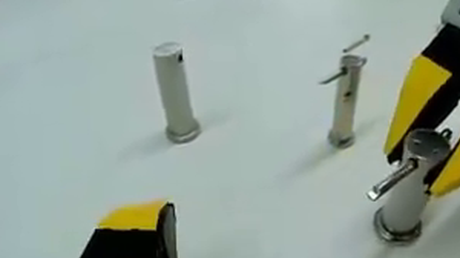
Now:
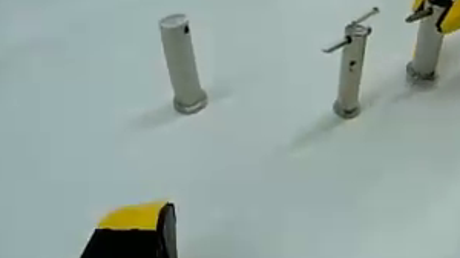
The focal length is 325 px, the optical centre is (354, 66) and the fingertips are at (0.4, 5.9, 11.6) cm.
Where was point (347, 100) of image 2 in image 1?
[341, 130]
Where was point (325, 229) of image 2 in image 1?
out of view
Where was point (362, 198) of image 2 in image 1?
[359, 227]
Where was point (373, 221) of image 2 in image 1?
[371, 249]
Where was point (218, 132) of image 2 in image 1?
[212, 161]
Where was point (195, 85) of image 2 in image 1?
[188, 114]
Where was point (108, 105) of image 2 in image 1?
[98, 131]
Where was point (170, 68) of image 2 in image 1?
[163, 97]
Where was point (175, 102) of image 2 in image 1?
[167, 131]
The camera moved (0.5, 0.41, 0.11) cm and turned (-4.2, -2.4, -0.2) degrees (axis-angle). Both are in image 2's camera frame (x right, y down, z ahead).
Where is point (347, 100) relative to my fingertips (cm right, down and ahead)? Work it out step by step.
In image 1: (341, 130)
Lens distortion: small
Corrected for the turn = (341, 130) rotated by (4.2, 2.4, 0.2) degrees = (355, 105)
Parallax in x = 355 - 347 = 8 px, too small to triangulate
Depth by eye: about 21.3 cm
Right of the camera = (x - centre x) * depth / focal length = (347 - 354) * 21.3 / 325 = -0.5 cm
Down from the camera = (y - centre y) * depth / focal length = (100 - 66) * 21.3 / 325 = 2.2 cm
From the fingertips = (right, down, depth) - fingertips = (-0.5, 2.2, 21.3) - (0.4, 5.9, 11.6) = (-0.9, -3.7, 9.7) cm
Between the fingers? no
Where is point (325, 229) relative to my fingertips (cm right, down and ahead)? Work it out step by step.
In image 1: out of view, so can't triangulate
Depth by eye: about 14.7 cm
Right of the camera: about -1.4 cm
Down from the camera: about 8.1 cm
From the fingertips = (right, down, depth) - fingertips = (-1.4, 8.1, 14.7) - (0.4, 5.9, 11.6) = (-1.8, 2.2, 3.1) cm
Between the fingers? no
